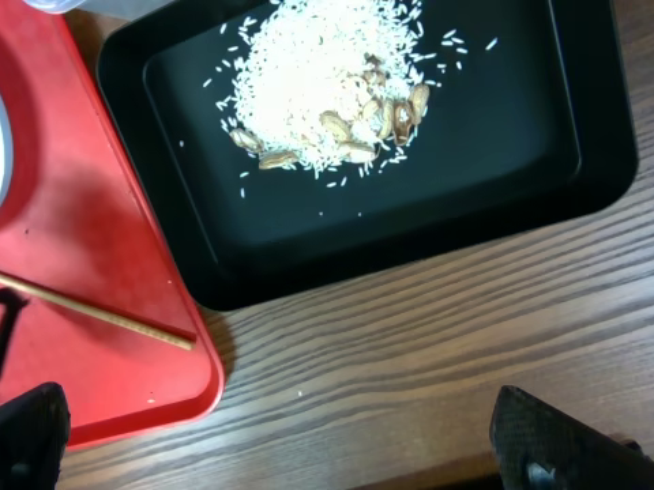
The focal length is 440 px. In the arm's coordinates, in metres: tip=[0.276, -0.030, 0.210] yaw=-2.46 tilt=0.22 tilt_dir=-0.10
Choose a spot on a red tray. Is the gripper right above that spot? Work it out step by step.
Red tray: at (72, 237)
Where the gripper would land: (331, 210)
Offset right in the picture ≈ -0.202 m
Offset up in the picture ≈ -0.030 m
Picture right, in the arm's axes = (cos(yaw), sin(yaw)) = (cos(-2.46), sin(-2.46)) = (-0.777, -0.630)
Picture up, in the arm's axes = (-sin(yaw), cos(yaw)) = (0.630, -0.777)
Move = offset right * picture right + offset up * picture up = -0.202 * (-0.777, -0.630) + (-0.030) * (0.630, -0.777) = (0.138, 0.151) m
Target = tip + move = (0.276, -0.030) + (0.138, 0.151) = (0.414, 0.121) m
Distance to move = sqrt(0.138^2 + 0.151^2) = 0.205 m
Lined up (within 0.02 m)? 0.205 >= 0.02, so no
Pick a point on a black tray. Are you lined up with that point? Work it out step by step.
Black tray: at (521, 162)
Where the gripper would land: (331, 210)
Offset right in the picture ≈ 0.116 m
Offset up in the picture ≈ 0.035 m
Picture right, in the arm's axes = (cos(yaw), sin(yaw)) = (cos(-2.46), sin(-2.46)) = (-0.777, -0.630)
Picture up, in the arm's axes = (-sin(yaw), cos(yaw)) = (0.630, -0.777)
Move = offset right * picture right + offset up * picture up = 0.116 * (-0.777, -0.630) + 0.035 * (0.630, -0.777) = (-0.068, -0.100) m
Target = tip + move = (0.276, -0.030) + (-0.068, -0.100) = (0.208, -0.130) m
Distance to move = sqrt((-0.068)^2 + (-0.100)^2) = 0.121 m
Lined up (within 0.02 m)? 0.121 >= 0.02, so no
